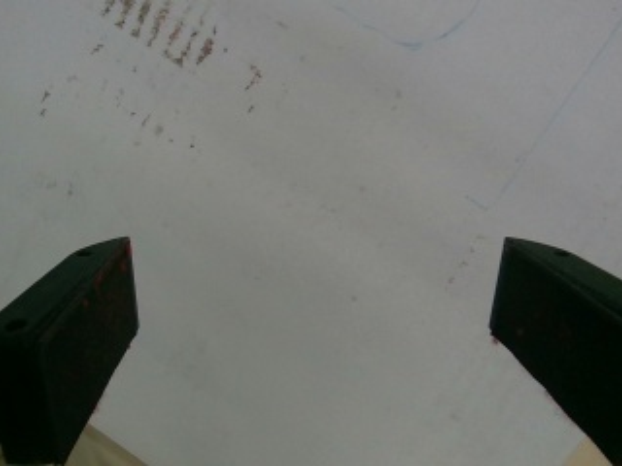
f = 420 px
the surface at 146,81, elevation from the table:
0 mm
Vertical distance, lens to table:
240 mm
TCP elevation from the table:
128 mm
